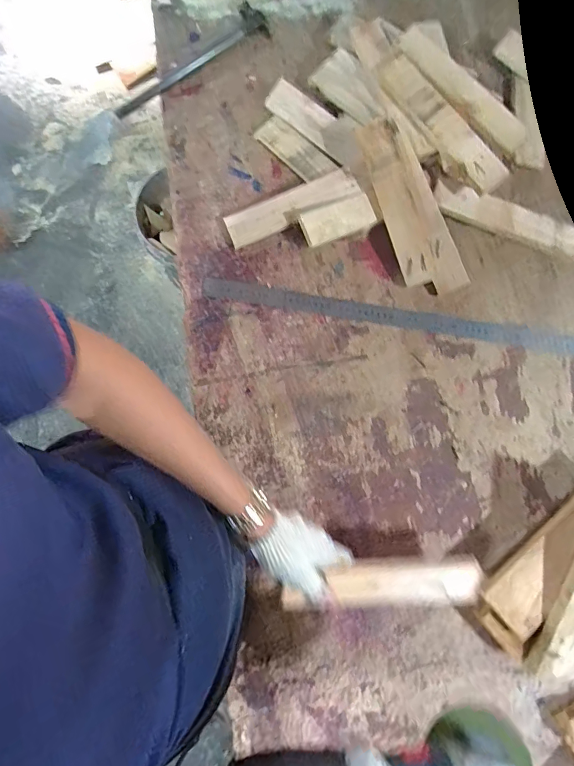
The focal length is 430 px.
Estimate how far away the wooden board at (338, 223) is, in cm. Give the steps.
Edges: (302, 233), (373, 209)
Real span: about 11.2 cm
Span in pixels = sqrt((373 - 302)^2 + (233 - 209)^2) = 75 px
Depth = focal length * real span / span in pixels = 430 * 11.2 / 75 = 64.2 cm
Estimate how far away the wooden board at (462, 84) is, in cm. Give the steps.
Edges: (404, 32), (521, 149)
Real span: about 23.6 cm
Span in pixels = sqrt((521 - 404)^2 + (149 - 32)^2) = 165 px
Depth = focal length * real span / span in pixels = 430 * 23.6 / 165 = 61.5 cm
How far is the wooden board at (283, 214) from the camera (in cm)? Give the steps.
Edges: (229, 234), (356, 181)
Real span: about 21.2 cm
Span in pixels = sqrt((356 - 229)^2 + (234 - 181)^2) = 138 px
Depth = focal length * real span / span in pixels = 430 * 21.2 / 138 = 66.1 cm
